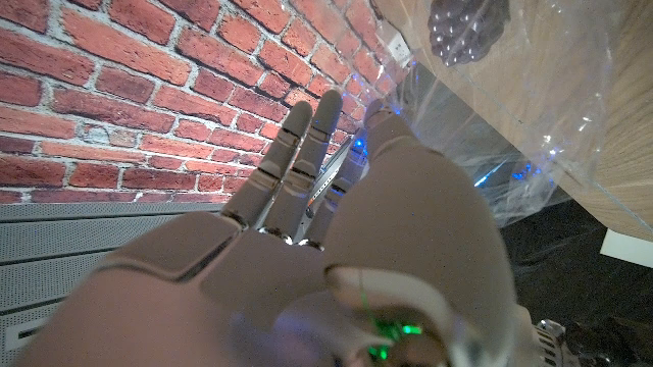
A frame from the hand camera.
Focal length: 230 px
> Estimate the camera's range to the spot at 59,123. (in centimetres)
45.3 cm
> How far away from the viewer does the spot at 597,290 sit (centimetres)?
105.8 cm
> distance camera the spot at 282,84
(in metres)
0.651 m
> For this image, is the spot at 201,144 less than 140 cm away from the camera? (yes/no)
yes
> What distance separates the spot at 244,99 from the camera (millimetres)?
621 mm
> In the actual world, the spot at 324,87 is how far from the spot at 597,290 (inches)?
58.8 in
